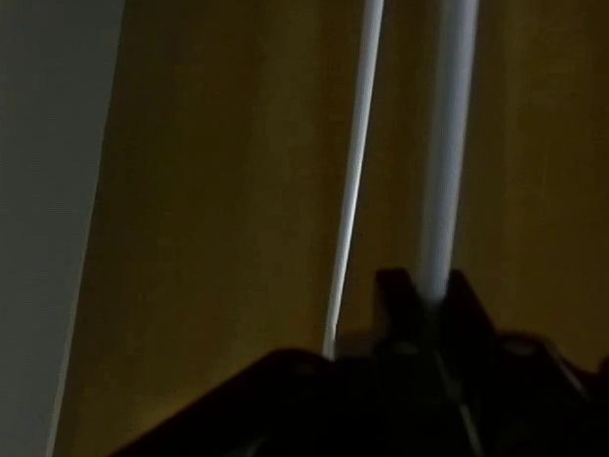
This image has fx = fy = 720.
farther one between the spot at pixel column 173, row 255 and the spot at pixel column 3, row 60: the spot at pixel column 3, row 60
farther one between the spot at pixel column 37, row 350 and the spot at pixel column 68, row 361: the spot at pixel column 37, row 350
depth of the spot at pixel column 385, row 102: 1018 millimetres
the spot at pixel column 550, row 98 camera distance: 1030 millimetres
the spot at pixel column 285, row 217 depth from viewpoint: 994 millimetres
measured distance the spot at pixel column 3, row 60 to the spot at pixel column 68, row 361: 633 millimetres
